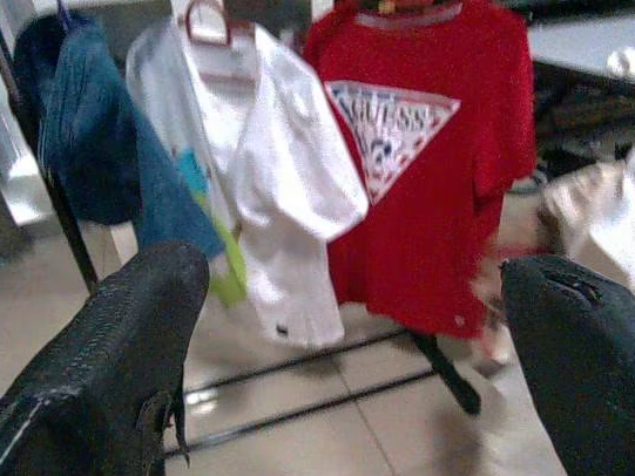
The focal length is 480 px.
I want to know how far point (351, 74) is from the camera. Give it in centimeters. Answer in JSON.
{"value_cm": 81.3}

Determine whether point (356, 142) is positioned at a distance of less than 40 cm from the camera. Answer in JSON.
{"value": false}

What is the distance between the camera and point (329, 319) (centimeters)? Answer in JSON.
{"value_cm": 87.7}

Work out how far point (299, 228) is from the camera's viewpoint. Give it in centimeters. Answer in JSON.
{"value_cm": 71.2}

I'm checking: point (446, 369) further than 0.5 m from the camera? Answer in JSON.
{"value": true}

